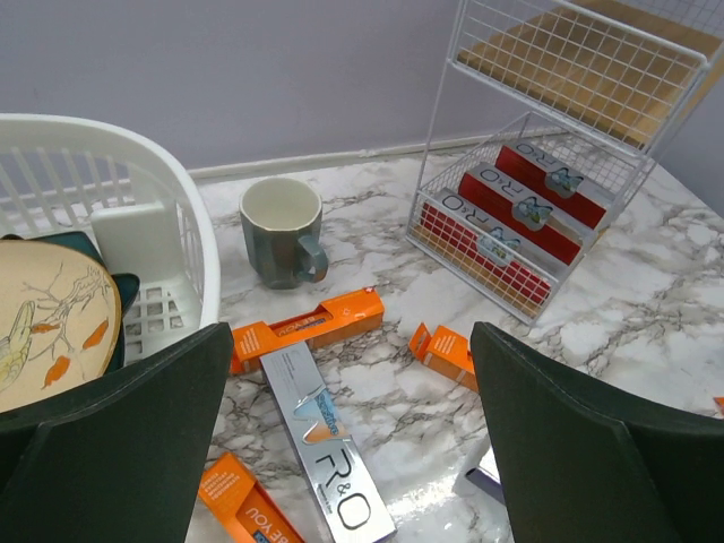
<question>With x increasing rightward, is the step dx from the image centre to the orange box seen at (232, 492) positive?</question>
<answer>No</answer>
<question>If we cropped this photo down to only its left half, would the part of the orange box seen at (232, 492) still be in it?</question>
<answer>Yes</answer>
